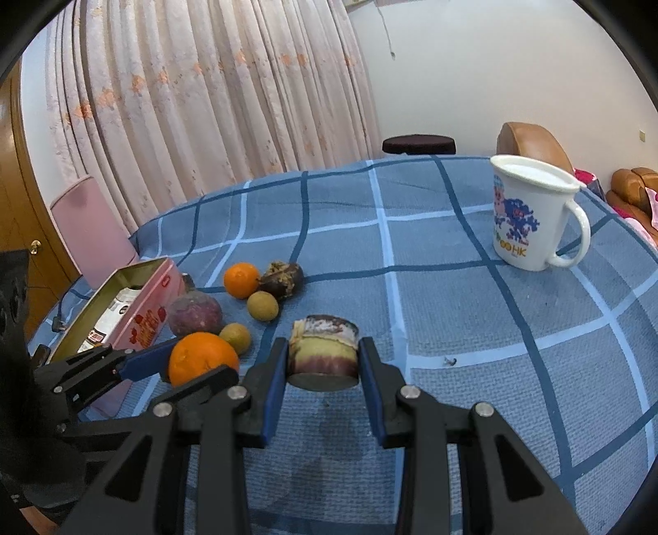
Operator: To keep the orange located at (197, 353) in view, which half of the photo should you cover, the right or left?
Robot: right
Operator: To stretch a string straight from the camera to one object, which needs the longer string, the orange located at (197, 353) or the small yellow-brown fruit located at (261, 303)?
Robot: the small yellow-brown fruit
